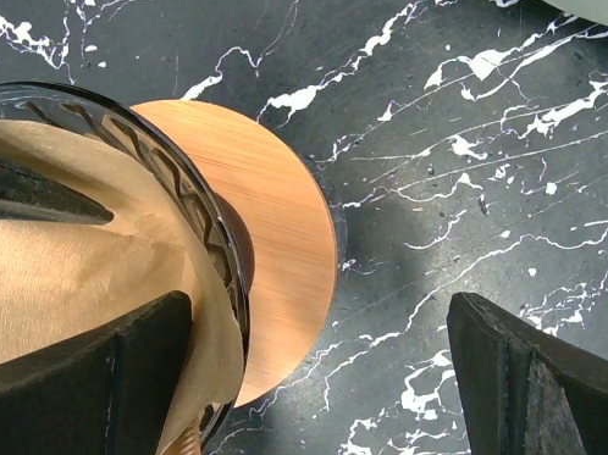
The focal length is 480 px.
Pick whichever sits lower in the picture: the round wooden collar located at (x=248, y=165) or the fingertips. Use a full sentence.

The fingertips are lower in the picture.

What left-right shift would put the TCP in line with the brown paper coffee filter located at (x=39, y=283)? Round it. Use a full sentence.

The lateral shift required before the jaws line up with the brown paper coffee filter located at (x=39, y=283) is 8 cm to the left.

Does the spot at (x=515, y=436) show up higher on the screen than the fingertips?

No.

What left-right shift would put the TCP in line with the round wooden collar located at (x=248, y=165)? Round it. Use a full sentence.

The lateral shift required before the jaws line up with the round wooden collar located at (x=248, y=165) is 3 cm to the left.

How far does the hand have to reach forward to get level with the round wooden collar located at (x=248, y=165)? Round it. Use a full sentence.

Only counting the approach direction, the round wooden collar located at (x=248, y=165) is forward of the fingertip plane by 5 cm.

